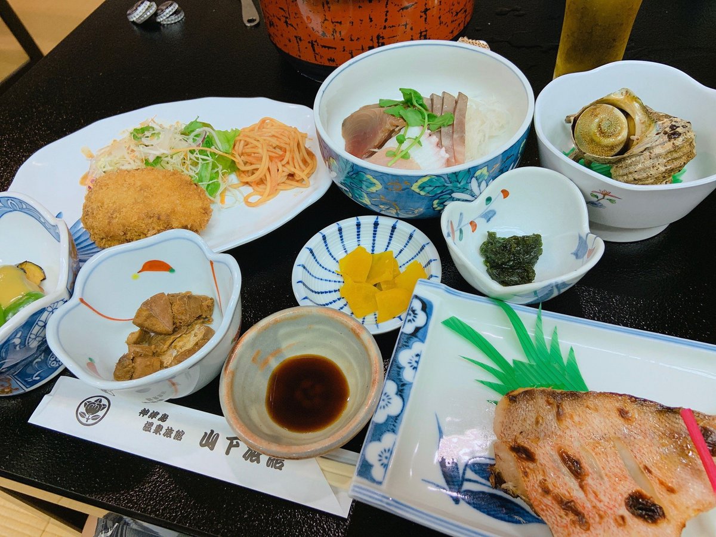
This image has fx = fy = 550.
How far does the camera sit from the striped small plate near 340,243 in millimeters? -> 383
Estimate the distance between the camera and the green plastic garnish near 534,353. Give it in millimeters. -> 301
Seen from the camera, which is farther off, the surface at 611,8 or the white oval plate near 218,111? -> white oval plate near 218,111
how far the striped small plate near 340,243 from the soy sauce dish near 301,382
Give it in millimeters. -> 108
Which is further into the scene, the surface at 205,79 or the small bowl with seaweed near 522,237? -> surface at 205,79
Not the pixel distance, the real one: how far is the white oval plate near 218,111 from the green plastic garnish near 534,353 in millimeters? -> 322
